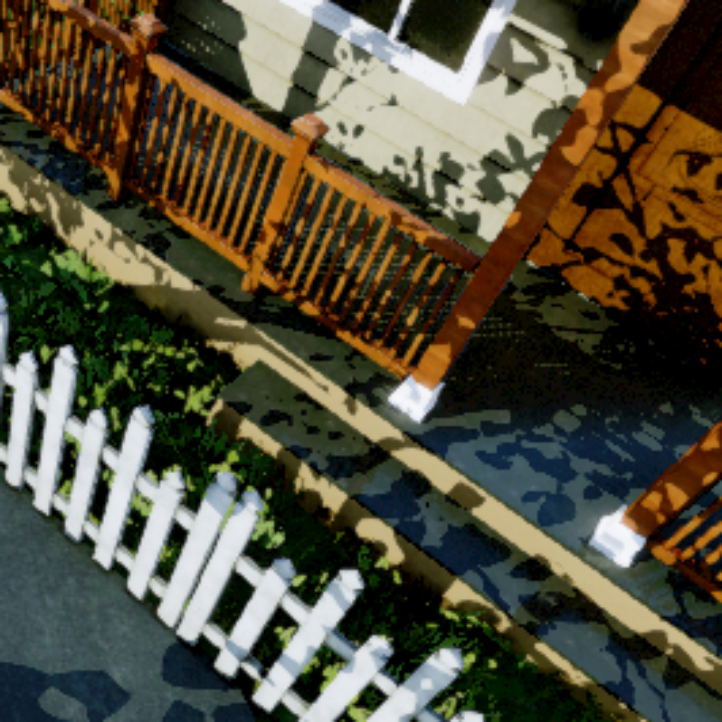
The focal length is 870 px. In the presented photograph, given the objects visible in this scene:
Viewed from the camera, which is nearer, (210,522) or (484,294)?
(210,522)

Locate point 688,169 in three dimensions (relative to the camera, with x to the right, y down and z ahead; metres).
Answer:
(1.78, -1.07, 5.49)

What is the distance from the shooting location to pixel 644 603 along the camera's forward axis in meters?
4.42

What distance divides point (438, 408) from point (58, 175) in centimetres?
263

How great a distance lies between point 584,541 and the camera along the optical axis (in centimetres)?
455

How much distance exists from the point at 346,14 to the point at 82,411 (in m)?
3.22

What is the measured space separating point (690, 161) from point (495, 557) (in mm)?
2578

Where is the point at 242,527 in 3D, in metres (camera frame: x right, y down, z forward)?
(-0.47, 0.65, 3.28)

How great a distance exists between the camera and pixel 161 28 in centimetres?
445

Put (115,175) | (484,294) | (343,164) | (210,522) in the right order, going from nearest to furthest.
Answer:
(210,522) → (484,294) → (115,175) → (343,164)

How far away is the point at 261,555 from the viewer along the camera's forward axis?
440 centimetres

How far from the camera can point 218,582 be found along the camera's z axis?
3.54m

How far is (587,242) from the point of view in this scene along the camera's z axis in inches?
234

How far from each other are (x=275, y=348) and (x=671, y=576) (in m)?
2.28

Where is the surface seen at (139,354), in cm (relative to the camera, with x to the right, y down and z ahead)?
(-131, -3, 492)

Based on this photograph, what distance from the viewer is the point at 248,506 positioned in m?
3.21

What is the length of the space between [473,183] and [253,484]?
8.56 ft

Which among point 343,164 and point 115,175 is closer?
point 115,175

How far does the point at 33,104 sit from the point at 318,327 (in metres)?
2.46

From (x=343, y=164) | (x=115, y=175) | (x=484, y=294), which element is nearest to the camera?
(x=484, y=294)

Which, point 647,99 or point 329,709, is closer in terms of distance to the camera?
point 329,709

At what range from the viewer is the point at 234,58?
6.42 m

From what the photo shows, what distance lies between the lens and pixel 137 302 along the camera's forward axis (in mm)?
5170
